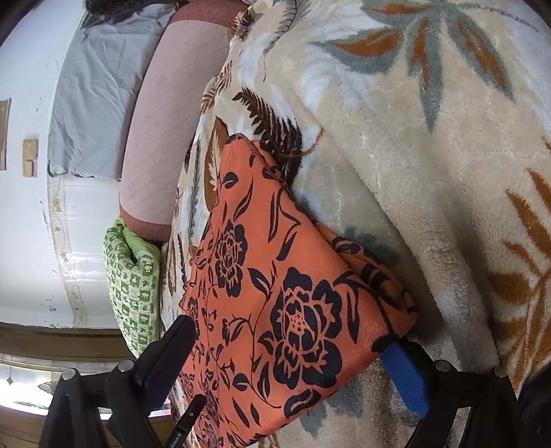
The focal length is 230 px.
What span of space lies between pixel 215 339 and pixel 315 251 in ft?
0.612

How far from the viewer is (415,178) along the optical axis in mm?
87

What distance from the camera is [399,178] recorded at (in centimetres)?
9.1

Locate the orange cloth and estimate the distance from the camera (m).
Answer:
[277,305], 0.147 m

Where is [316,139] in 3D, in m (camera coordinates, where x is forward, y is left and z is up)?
(0.167, -0.031, 0.065)

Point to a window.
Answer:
[32, 380]

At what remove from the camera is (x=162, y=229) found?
712 millimetres

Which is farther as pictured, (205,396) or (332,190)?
(205,396)

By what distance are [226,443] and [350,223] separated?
0.315m

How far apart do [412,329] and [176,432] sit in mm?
287

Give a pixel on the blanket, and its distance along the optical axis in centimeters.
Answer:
(446,154), 8.6 centimeters

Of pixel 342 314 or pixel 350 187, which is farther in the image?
pixel 350 187

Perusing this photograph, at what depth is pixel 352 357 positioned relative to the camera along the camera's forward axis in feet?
0.291

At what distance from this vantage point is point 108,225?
0.902 meters

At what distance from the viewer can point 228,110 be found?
351mm

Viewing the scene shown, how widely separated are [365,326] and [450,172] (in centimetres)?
8.2

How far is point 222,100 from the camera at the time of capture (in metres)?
0.380

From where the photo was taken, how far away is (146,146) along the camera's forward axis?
58.3 cm

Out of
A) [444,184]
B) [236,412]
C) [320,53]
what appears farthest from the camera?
[236,412]

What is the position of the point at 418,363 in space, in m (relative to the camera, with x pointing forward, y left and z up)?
(0.064, -0.055, -0.052)
